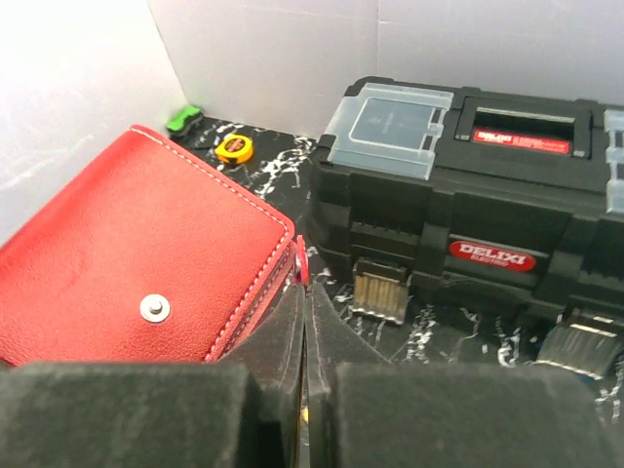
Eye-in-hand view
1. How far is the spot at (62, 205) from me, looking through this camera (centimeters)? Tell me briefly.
The spot at (62, 205) has a depth from the camera of 13.4 centimeters.
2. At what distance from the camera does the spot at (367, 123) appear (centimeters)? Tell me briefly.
The spot at (367, 123) appears at a camera distance of 46.1 centimeters.
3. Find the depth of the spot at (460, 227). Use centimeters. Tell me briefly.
The range from the camera to the spot at (460, 227) is 41.0 centimeters.
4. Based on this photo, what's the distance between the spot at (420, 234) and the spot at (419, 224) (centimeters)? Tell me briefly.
The 3D distance between the spot at (420, 234) and the spot at (419, 224) comes to 1.3 centimeters.
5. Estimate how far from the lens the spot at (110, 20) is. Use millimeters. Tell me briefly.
The spot at (110, 20) appears at a camera distance of 657 millimeters.
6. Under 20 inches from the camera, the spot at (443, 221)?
yes
